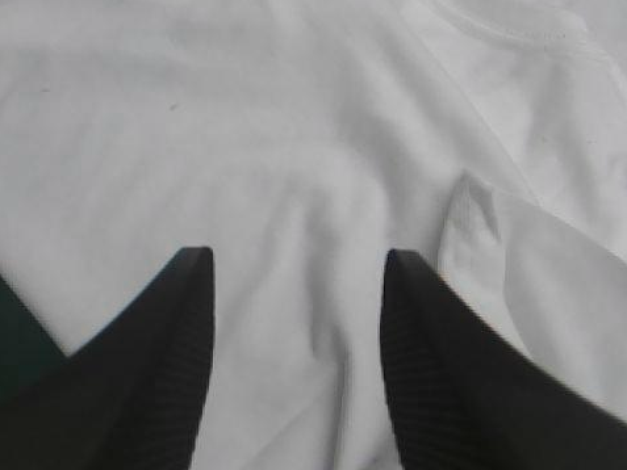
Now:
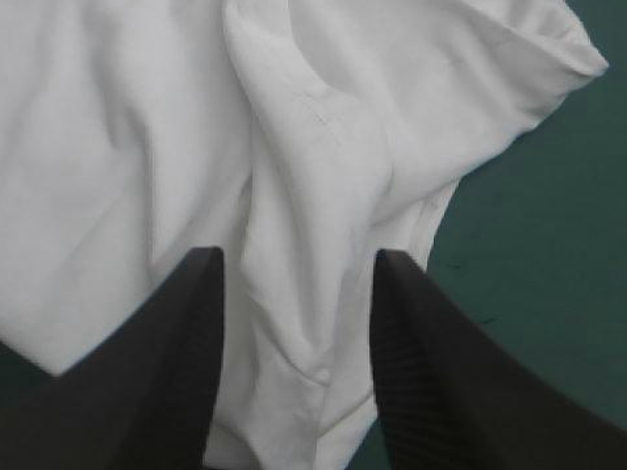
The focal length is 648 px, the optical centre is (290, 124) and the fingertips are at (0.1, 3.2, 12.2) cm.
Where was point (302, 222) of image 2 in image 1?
out of view
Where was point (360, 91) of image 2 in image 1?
[566, 372]
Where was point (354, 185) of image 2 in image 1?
out of view
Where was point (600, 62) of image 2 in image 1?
out of view
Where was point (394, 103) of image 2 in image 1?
[602, 397]
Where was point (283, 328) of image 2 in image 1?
out of view
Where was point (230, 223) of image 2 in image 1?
out of view
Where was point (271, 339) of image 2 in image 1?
out of view
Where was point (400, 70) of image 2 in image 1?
[612, 364]
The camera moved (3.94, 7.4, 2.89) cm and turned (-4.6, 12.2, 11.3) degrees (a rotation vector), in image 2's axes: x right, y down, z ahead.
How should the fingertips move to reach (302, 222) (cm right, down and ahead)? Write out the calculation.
Match in image 1: out of view, so can't triangulate
Estimated depth ≈ 21.9 cm
Right of the camera = (x − centre x) × depth ÷ focal length = (302 − 290) × 21.9 ÷ 648 = 0.4 cm
Down from the camera = (y − centre y) × depth ÷ focal length = (222 − 124) × 21.9 ÷ 648 = 3.3 cm
From the fingertips = (right, down, depth) − fingertips = (0.4, 3.3, 21.9) − (0.1, 3.2, 12.2) = (0.3, 0.1, 9.7) cm
Between the fingers? no
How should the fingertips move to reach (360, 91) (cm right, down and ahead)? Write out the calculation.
Match in image 1: (566, 372)
Lens distortion: small
With the camera's turn undone = (566, 372) rotated by (4.6, -12.2, -11.3) degrees = (444, 259)
Shift in y = 259 − 91 = 168 px
Pixels from centre = 259 − 124 = 135 px
Depth = (focal length × move down − pixels from centre × move ahead) ÷ shift = (648 × 7.4 − 135 × 2.89) ÷ 168 = (4795.2 − 390.15) ÷ 168 = 4405.05 ÷ 168 = 26.2 cm
Right of the camera = (x − centre x) × depth ÷ focal length = (360 − 290) × 26.2 ÷ 648 = 2.8 cm
Down from the camera = (y − centre y) × depth ÷ focal length = (91 − 124) × 26.2 ÷ 648 = -1.3 cm
From the fingertips = (right, down, depth) − fingertips = (2.8, -1.3, 26.2) − (0.1, 3.2, 12.2) = (2.7, -4.5, 14.0) cm
Between the fingers? no
